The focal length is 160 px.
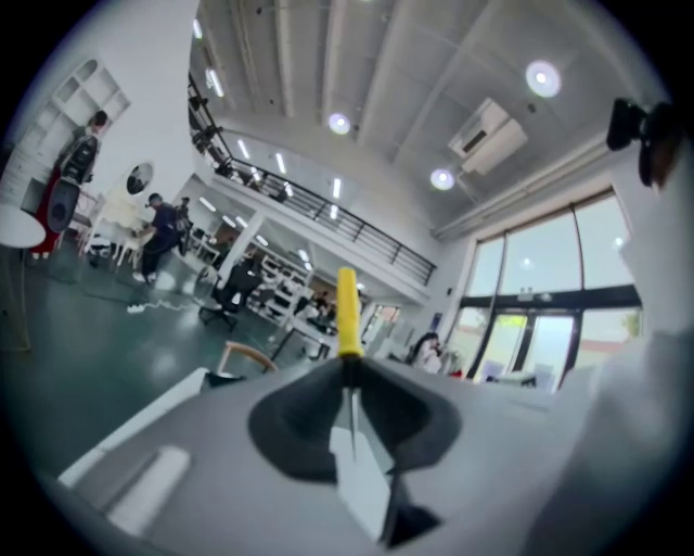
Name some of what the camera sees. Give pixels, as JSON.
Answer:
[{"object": "screwdriver", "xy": [349, 315]}]

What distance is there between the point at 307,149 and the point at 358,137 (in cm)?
167.3

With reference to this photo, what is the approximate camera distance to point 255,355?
0.870 metres

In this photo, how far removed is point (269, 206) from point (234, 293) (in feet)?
9.114

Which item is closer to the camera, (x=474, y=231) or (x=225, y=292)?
(x=225, y=292)

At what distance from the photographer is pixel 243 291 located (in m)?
2.133

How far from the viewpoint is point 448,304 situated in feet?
11.052

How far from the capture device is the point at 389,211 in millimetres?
4590

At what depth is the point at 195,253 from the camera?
5.970 metres

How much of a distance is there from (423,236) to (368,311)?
441.7 cm

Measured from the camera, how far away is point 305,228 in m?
3.898

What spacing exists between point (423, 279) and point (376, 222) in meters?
2.142

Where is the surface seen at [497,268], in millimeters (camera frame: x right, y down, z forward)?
(3200, -219, 2812)

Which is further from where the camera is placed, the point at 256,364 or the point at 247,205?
the point at 247,205

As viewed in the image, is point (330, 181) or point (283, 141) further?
point (330, 181)

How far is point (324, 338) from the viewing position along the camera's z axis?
6.756 ft

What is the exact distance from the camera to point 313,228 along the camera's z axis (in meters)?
3.866

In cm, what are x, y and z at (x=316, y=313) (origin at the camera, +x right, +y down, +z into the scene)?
(-49.4, 53.0, 247.1)
